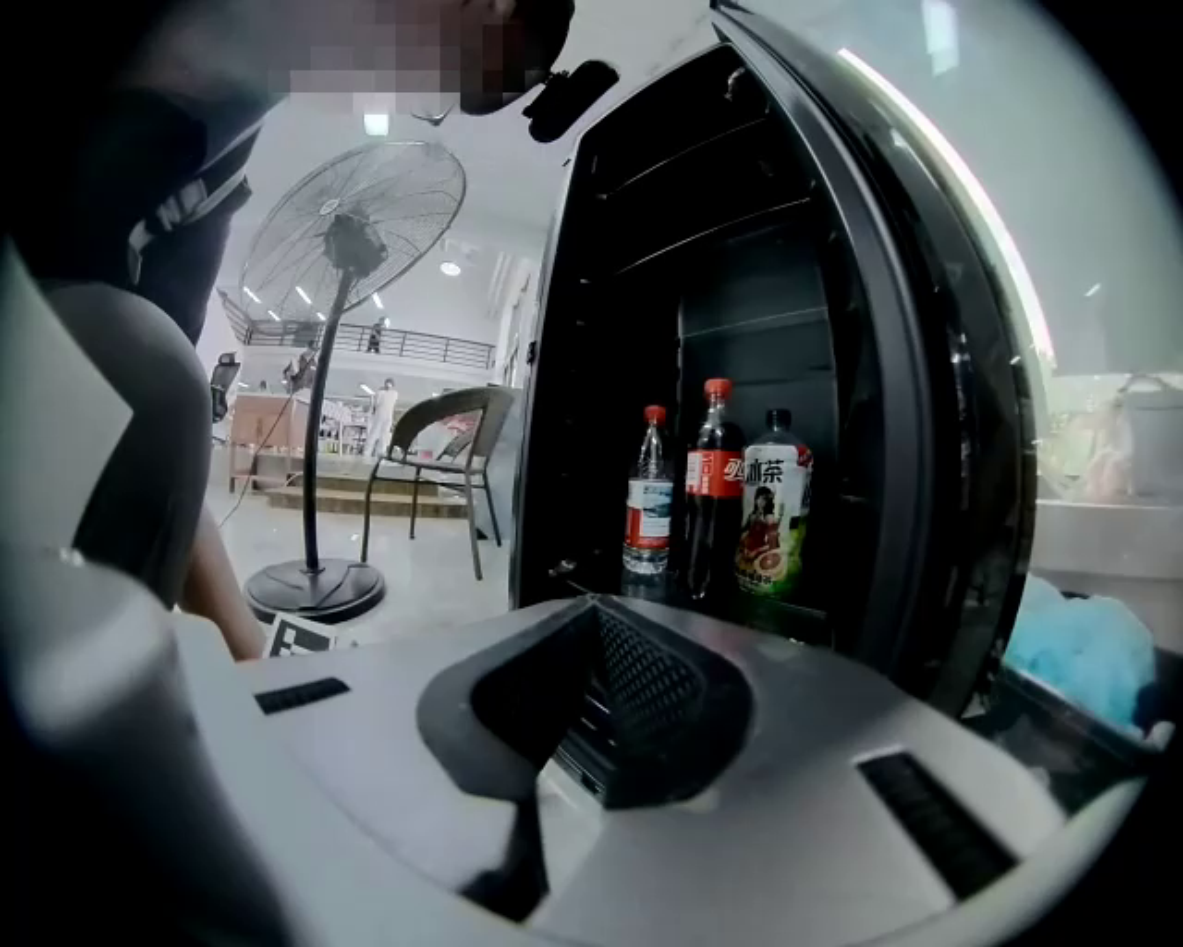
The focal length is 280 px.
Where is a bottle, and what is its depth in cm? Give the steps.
Pixel: (716, 459)
Edges: (686, 488), (741, 490)
Apparent span = sqrt((741 - 686)^2 + (490 - 488)^2) = 55 px
Real span ≈ 5.8 cm
Distance = focal length * real span / apparent span = 280 * 5.8 / 55 = 29.5 cm
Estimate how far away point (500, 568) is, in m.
1.07
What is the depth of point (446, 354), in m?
7.07
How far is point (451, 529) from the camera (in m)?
1.59
